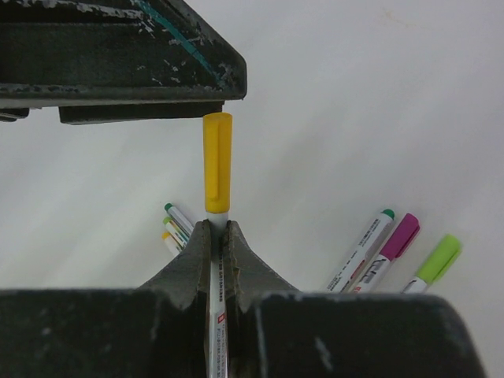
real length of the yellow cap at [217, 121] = 1.6 inches
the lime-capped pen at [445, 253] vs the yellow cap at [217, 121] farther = the lime-capped pen
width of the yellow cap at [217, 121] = 0.4 inches
